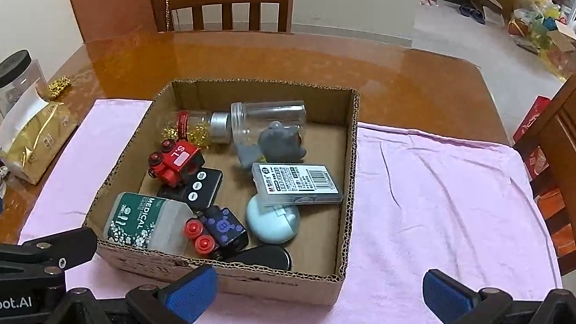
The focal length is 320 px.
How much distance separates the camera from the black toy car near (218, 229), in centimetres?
The camera is 29.2 cm from the black toy car near (218, 229).
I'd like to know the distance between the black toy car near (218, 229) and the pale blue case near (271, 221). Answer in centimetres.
It's about 5.3 cm.
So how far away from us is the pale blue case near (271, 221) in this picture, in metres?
The camera is 0.307 m from the pale blue case near (271, 221).
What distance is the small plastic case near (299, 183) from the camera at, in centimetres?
Looks like 32.8 cm.
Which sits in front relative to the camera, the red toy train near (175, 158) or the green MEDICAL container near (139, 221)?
Pretty sure it's the green MEDICAL container.
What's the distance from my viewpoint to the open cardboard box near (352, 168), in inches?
12.0 in, roughly.
